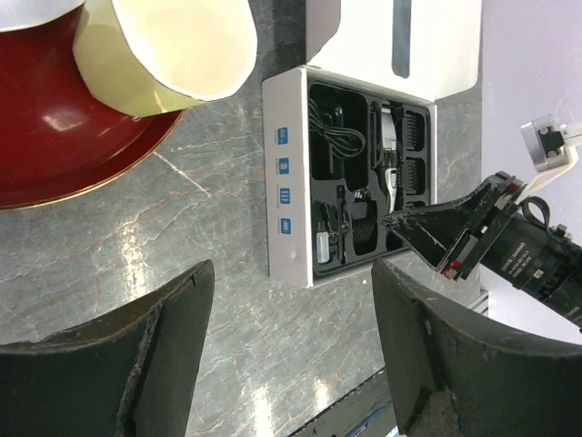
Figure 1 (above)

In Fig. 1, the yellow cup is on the left.
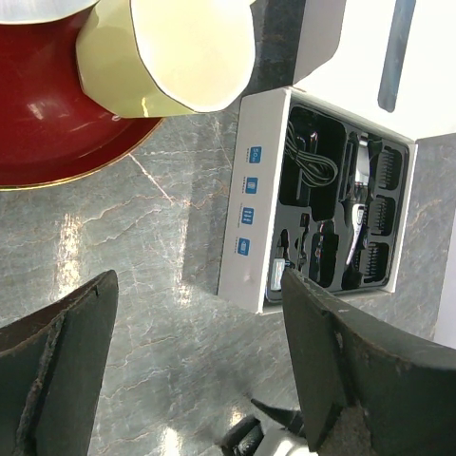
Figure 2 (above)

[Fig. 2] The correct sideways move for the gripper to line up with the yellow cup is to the left.
